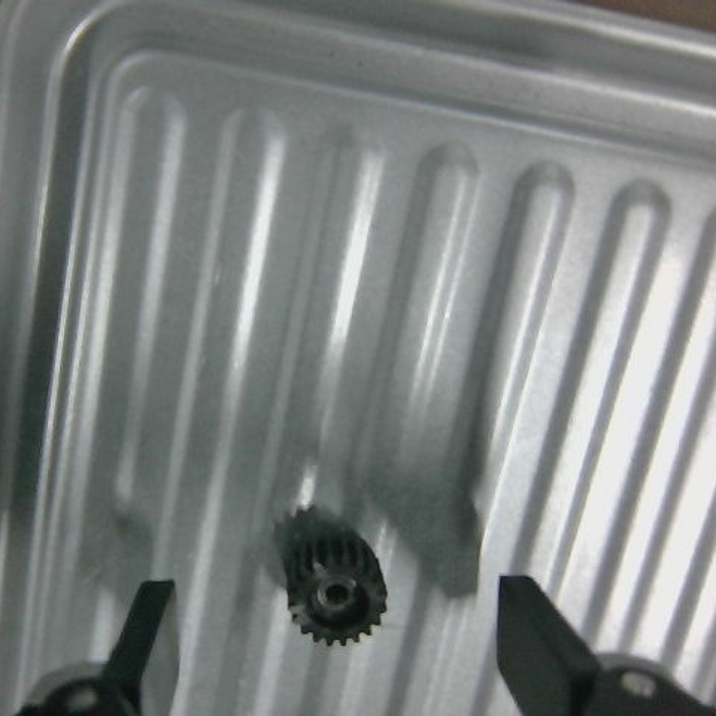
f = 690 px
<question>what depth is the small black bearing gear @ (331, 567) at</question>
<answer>Roughly 0.147 m.</answer>
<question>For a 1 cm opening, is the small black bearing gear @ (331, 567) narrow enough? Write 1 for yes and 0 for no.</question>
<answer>0</answer>
